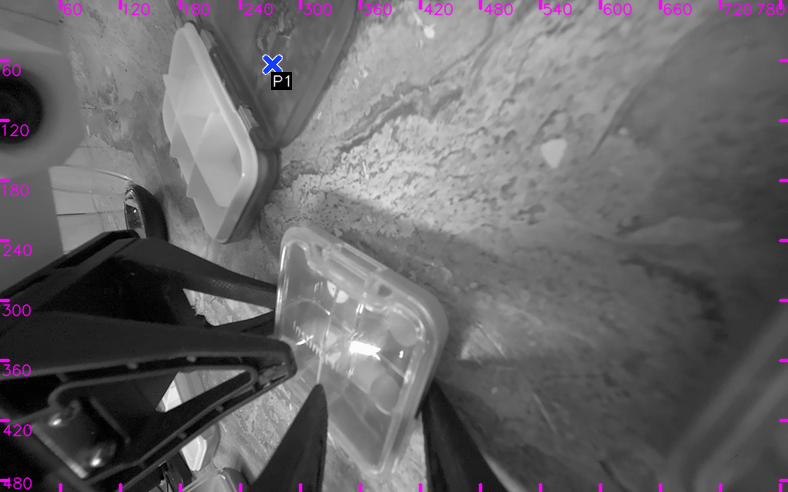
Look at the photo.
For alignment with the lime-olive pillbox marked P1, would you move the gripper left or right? Left, that's it.
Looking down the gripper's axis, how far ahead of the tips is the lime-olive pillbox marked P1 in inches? About 3.1 inches along the axis.
